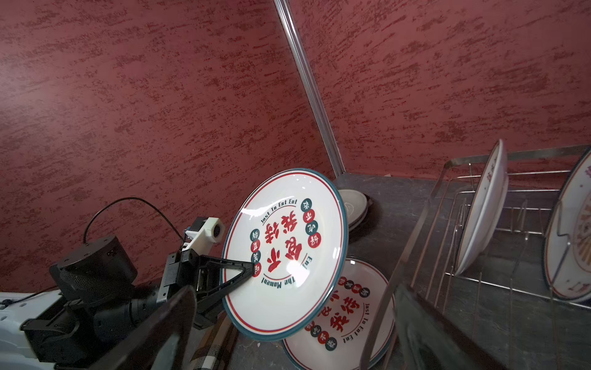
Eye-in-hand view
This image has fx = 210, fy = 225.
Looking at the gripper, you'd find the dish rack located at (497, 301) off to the right in this shot.
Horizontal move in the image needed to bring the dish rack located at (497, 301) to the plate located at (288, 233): left.
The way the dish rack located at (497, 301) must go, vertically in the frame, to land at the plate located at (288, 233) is up.
